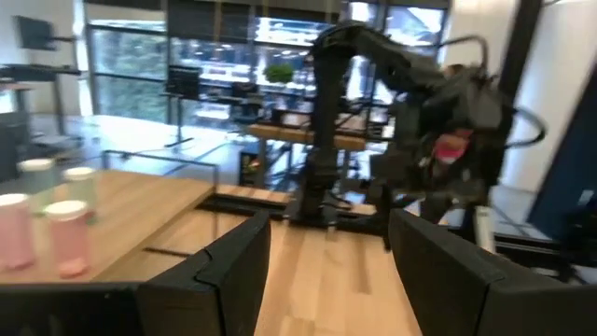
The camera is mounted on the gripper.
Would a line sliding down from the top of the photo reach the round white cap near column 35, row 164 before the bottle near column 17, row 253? yes
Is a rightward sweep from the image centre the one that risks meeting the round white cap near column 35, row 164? no
